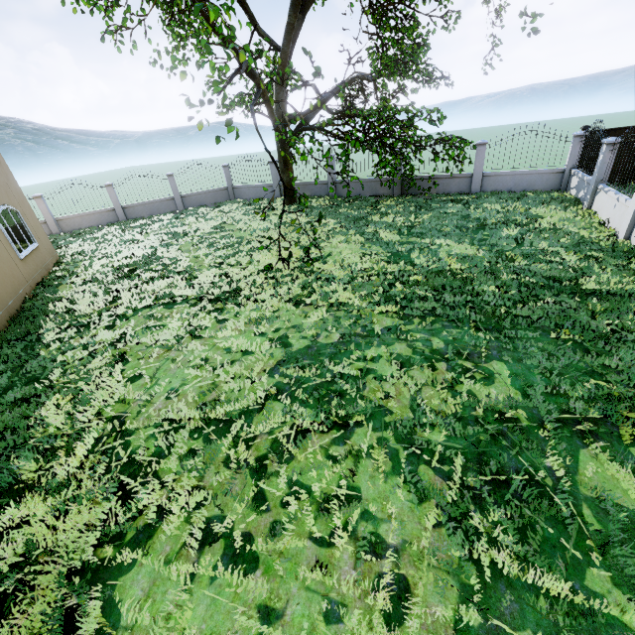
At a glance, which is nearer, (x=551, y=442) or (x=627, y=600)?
(x=627, y=600)

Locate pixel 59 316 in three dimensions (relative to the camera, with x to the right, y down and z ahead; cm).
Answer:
(-754, -4, 927)

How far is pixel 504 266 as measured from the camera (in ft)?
27.3

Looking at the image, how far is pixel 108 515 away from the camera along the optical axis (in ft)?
13.4

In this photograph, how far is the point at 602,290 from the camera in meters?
7.04

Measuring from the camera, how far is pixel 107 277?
36.8 ft

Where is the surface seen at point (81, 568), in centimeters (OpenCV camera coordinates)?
(-270, 287, 363)

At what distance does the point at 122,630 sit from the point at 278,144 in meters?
18.0

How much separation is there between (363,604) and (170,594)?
2.02m

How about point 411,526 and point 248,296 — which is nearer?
point 411,526

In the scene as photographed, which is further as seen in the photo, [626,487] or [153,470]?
[153,470]

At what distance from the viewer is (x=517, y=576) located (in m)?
3.04

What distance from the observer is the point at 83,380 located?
246 inches

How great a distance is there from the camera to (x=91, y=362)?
6906 mm

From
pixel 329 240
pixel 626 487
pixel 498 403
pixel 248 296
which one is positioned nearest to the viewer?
pixel 626 487

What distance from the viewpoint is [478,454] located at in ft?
13.6

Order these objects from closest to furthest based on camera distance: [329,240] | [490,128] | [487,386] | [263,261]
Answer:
[487,386] → [263,261] → [329,240] → [490,128]

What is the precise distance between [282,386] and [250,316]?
8.88 ft

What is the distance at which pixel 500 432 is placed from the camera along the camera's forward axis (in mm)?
4355

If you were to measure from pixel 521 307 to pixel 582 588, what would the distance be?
518 cm

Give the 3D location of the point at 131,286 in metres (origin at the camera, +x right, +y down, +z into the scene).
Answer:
(-6.16, -1.04, 10.52)

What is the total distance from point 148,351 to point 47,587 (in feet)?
13.8

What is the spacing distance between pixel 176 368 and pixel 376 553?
192 inches
